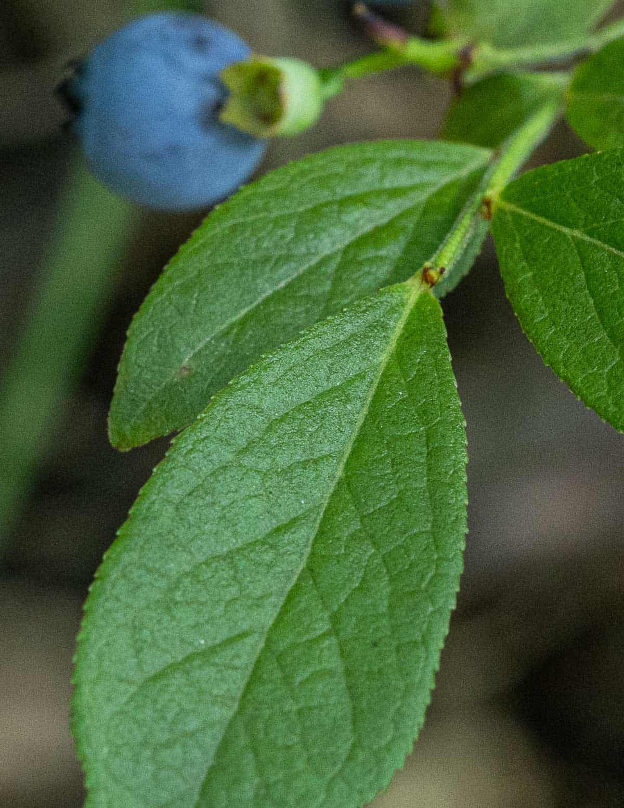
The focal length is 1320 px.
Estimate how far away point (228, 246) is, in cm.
4.9
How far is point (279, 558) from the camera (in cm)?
4.3
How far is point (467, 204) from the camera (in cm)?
5.1
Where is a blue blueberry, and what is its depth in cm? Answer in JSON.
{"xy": [162, 113], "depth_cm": 6.0}
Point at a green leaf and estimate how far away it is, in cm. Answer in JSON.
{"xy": [284, 270], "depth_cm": 4.9}
